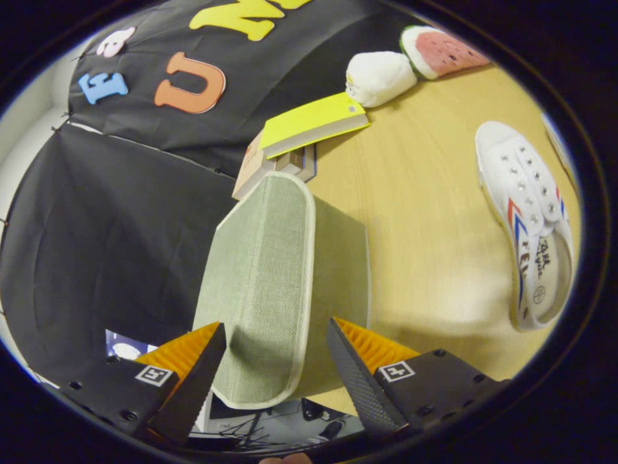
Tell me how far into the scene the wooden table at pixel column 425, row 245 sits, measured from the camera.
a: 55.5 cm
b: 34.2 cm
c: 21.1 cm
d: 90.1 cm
c: 21.1 cm
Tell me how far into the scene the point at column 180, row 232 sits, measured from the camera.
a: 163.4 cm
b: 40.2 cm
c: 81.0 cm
c: 81.0 cm
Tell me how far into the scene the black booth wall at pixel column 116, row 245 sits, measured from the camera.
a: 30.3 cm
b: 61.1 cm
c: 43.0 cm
b: 61.1 cm
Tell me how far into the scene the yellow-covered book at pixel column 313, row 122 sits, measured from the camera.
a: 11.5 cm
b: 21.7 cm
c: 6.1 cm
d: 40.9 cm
d: 40.9 cm
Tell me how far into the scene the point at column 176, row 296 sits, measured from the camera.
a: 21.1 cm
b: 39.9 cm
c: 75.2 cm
c: 75.2 cm
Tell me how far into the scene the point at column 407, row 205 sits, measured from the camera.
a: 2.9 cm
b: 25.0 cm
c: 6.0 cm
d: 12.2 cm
b: 25.0 cm
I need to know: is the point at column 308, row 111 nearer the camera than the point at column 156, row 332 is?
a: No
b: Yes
b: Yes
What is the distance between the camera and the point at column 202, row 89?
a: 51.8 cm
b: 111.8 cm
a: 51.8 cm
